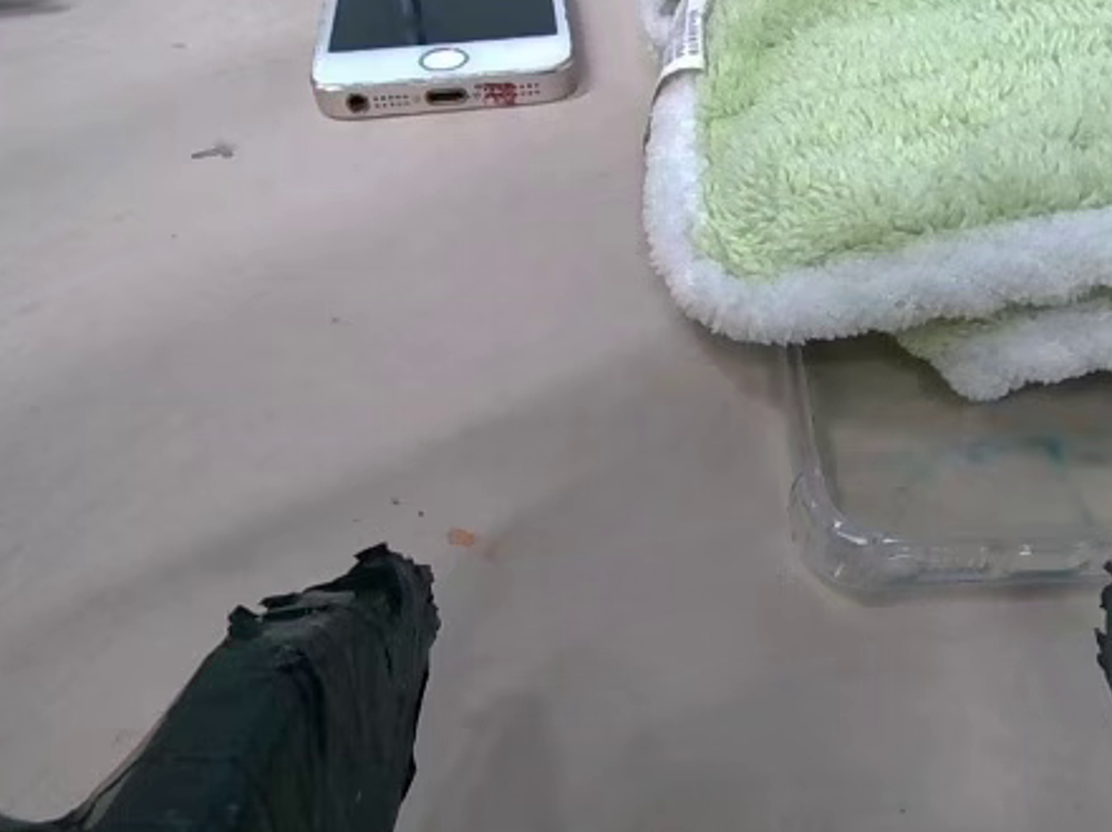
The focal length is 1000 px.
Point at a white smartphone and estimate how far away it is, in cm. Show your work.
Location: (442, 21)
Endpoints: (324, 20), (566, 20)
Size in the image = 566 - 324 = 242 px
Real size ~ 5.6 cm
Depth = focal length * real size / size in the image = 1000 * 5.6 / 242 = 23.1 cm
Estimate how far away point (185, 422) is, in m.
0.155
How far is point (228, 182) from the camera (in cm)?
19.7
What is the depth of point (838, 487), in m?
0.142
